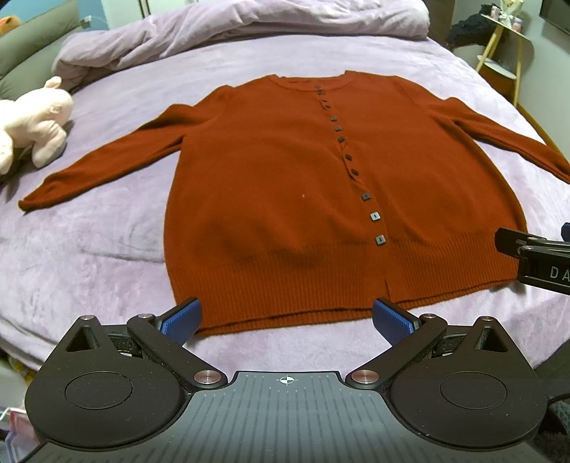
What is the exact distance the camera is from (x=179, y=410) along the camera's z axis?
4.8 centimetres

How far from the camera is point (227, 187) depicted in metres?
0.315

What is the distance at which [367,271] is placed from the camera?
0.254m

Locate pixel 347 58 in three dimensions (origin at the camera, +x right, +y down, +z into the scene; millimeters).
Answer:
(162, -467, 576)

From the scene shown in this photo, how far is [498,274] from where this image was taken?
23.5cm

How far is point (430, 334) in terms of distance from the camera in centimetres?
7.7

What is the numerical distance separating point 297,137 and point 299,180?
93mm

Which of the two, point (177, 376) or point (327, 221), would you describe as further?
point (327, 221)

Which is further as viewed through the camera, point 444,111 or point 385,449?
point 444,111

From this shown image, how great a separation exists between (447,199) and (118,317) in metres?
0.417

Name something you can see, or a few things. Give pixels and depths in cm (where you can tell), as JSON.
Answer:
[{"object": "pink plush toy", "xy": [32, 124]}, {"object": "rust-red buttoned cardigan", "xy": [285, 185], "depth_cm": 30.8}]

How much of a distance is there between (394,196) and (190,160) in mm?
278

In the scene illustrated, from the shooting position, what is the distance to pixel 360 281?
0.251m

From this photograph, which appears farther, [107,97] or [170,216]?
[107,97]

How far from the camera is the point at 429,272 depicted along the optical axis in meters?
0.250

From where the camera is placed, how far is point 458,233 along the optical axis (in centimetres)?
26.3

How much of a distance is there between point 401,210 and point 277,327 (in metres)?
0.185

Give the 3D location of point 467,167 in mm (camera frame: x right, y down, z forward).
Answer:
(268, -101, 316)
